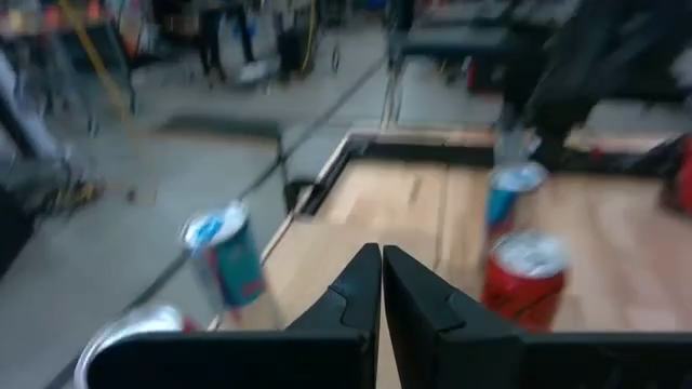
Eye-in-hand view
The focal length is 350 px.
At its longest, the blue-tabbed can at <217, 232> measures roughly 0.080 m.
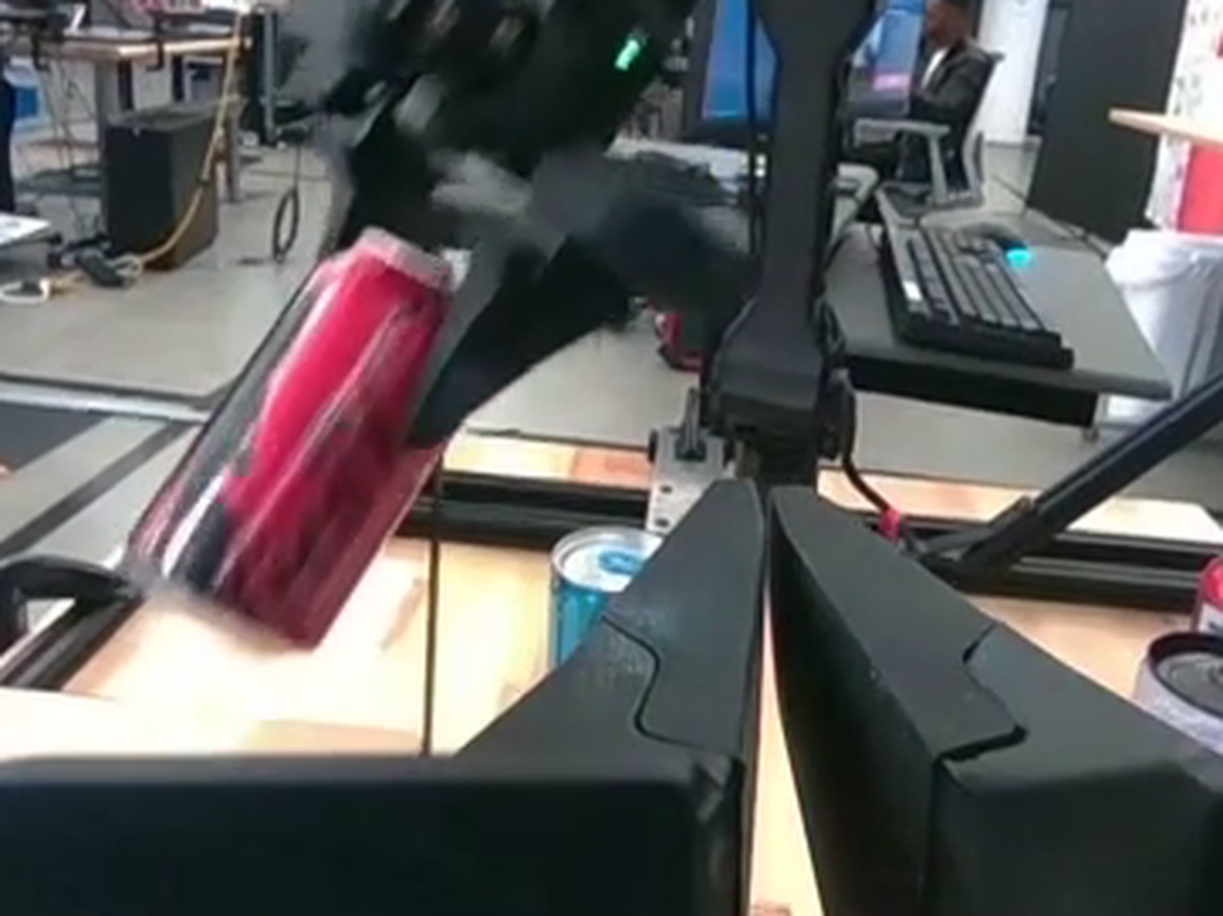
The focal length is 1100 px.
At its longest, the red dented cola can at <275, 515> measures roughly 0.119 m.
